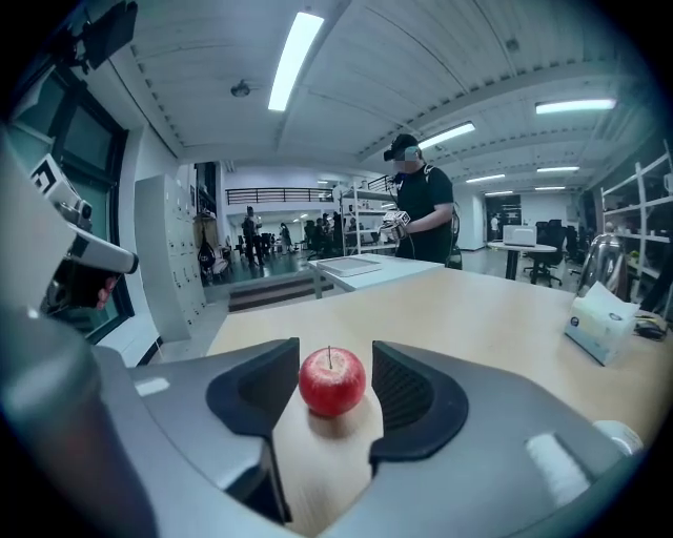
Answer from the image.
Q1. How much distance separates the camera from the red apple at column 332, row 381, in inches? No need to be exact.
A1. 5 inches

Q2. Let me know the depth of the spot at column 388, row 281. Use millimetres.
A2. 630 millimetres

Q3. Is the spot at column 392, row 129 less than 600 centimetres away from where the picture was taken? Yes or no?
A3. yes

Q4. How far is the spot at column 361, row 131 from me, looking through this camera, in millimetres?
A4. 2397 millimetres

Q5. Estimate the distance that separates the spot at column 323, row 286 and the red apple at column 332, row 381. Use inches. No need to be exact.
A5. 105 inches

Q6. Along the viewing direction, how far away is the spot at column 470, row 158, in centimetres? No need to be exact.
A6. 264 centimetres

